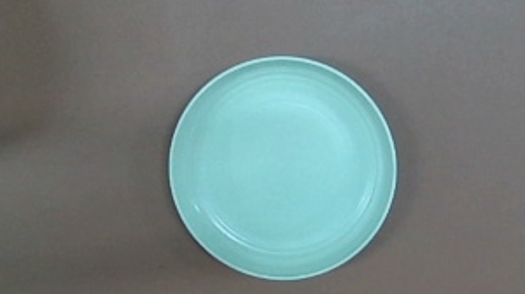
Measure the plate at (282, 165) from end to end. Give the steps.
Physical size ≈ 19.5 cm
Endpoints: (170, 168), (394, 168)
Apparent size = 394 - 170 = 224 px
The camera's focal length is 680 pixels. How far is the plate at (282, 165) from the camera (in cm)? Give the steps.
Depth = focal length · physical size / apparent size = 680 · 19.5 / 224 = 59.2 cm
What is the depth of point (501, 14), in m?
0.572
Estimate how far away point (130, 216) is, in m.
0.618
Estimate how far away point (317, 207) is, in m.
0.608
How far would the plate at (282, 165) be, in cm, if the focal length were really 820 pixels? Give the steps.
Depth = focal length · physical size / apparent size = 820 · 19.5 / 224 = 71.4 cm
